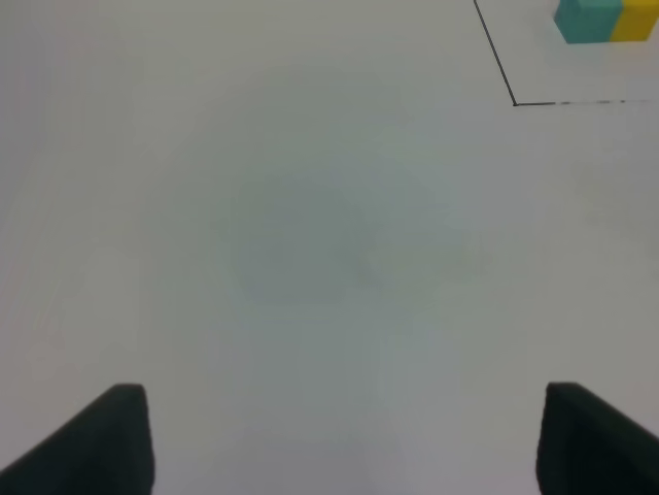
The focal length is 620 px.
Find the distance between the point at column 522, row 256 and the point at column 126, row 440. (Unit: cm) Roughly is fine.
37
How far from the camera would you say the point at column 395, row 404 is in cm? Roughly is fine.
37
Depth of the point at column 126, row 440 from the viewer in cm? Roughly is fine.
11
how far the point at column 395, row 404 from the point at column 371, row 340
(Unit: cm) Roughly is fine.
4
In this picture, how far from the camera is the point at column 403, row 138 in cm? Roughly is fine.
50
